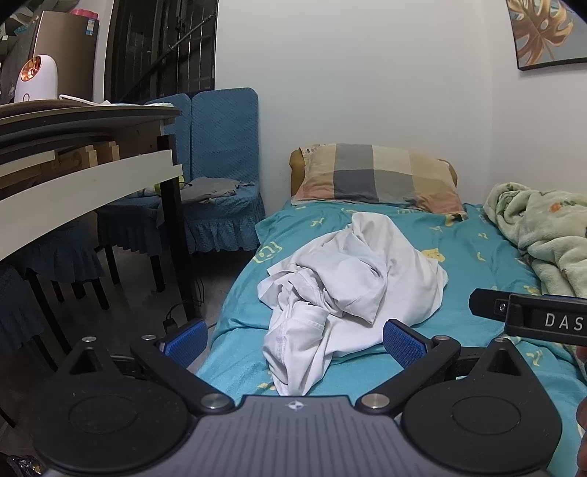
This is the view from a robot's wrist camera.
Of the surface at (132, 229) and the surface at (529, 265), the shallower in depth is the surface at (529, 265).
For the surface at (360, 276) versus the surface at (131, 199), closer to the camera is the surface at (360, 276).
Measured from the camera, the surface at (186, 284) is 92.6 cm away.
From the viewpoint of this photo, the surface at (374, 187) is 105.9 cm away.
The surface at (119, 206) appears at a camera distance of 102.5 cm.
The actual distance between the surface at (131, 199) and the surface at (374, 187) is close to 111.5 cm.
distance from the surface at (132, 229) to the surface at (186, 284) is roughly 42.1 cm
